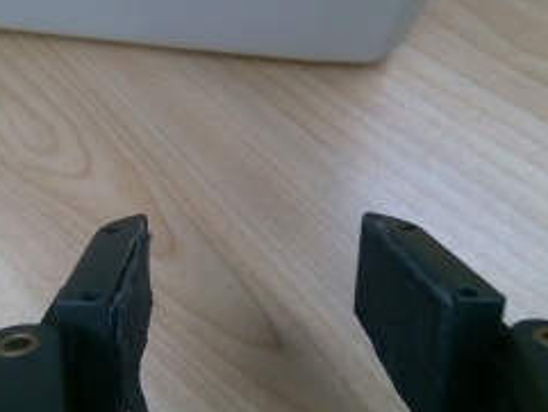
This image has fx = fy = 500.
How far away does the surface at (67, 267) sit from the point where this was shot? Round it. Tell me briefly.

Around 14 cm.

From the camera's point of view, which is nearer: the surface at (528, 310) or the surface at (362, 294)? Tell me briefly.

The surface at (362, 294) is in front.

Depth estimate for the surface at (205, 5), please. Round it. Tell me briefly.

About 14 cm.

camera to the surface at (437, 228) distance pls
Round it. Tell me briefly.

The depth is 15 cm.

